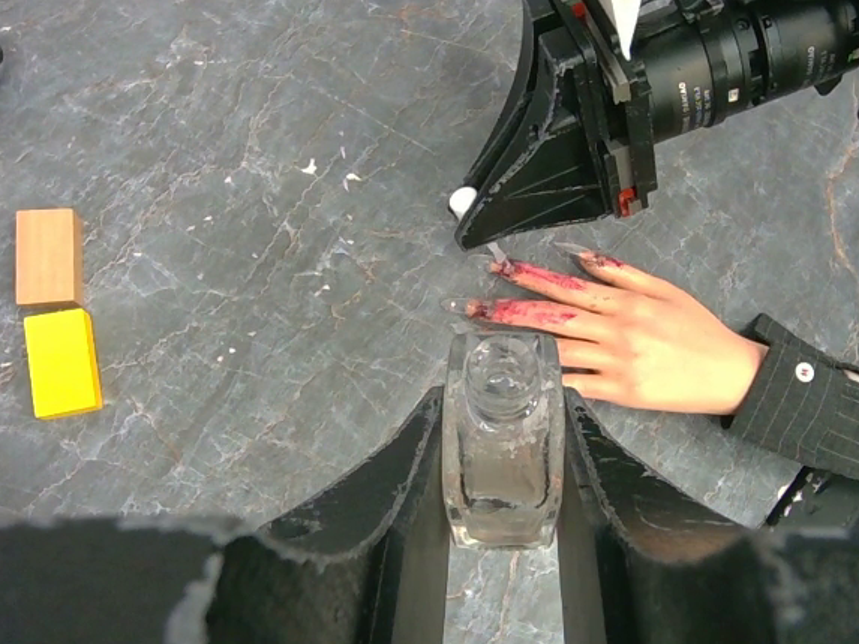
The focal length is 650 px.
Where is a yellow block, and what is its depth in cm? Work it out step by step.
Location: (60, 331)
Opposite edges: (55, 311), (69, 414)
Size in the image = √((69 − 55)² + (414 − 311)²) = 104 px
Actual size ≈ 5.1 cm
Depth = focal length × actual size / size in the image = 650 × 5.1 / 104 = 31.9 cm
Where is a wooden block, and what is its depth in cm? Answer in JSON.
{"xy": [47, 253], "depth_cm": 32.0}
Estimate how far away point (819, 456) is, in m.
0.39
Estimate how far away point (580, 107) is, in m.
0.27
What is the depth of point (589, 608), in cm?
8.4
